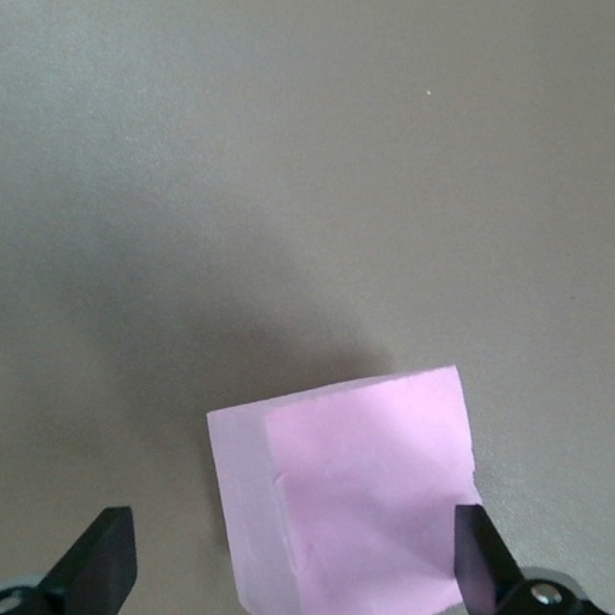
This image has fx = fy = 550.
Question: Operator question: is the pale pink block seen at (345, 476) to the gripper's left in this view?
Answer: no

